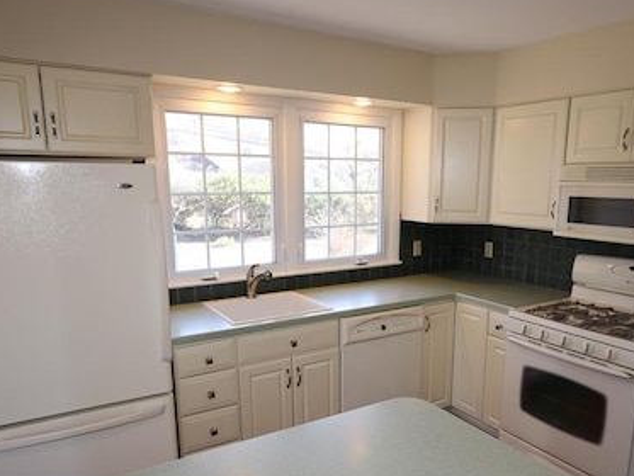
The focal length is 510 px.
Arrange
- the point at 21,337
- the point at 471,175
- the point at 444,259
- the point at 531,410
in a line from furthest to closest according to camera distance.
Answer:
the point at 444,259, the point at 471,175, the point at 531,410, the point at 21,337

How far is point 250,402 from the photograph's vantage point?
100 inches

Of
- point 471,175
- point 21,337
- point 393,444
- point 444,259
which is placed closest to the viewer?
point 393,444

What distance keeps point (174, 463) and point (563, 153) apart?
8.36ft

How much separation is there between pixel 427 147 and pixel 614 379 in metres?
1.84

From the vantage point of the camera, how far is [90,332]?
6.90 ft

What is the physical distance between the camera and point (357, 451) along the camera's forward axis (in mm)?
1239

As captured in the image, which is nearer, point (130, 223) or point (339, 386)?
point (130, 223)

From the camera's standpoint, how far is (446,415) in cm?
142

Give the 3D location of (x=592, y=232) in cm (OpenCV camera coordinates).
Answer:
(149, -3, 260)

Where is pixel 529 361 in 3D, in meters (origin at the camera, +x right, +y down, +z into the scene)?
(1.13, 0.66, 2.53)

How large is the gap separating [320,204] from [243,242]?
57cm

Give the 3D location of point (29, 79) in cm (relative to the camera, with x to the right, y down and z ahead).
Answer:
(-114, -63, 225)

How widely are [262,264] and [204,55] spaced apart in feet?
3.95

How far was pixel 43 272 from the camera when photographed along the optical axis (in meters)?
2.01

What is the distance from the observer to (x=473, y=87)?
3180mm

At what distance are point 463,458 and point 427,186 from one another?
7.77 ft

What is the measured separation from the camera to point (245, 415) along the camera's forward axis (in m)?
2.54

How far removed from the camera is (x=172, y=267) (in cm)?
293

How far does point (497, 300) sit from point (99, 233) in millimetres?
2107

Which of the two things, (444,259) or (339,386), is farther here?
(444,259)

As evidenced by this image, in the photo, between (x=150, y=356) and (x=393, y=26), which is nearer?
(x=150, y=356)

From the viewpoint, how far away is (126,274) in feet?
7.05
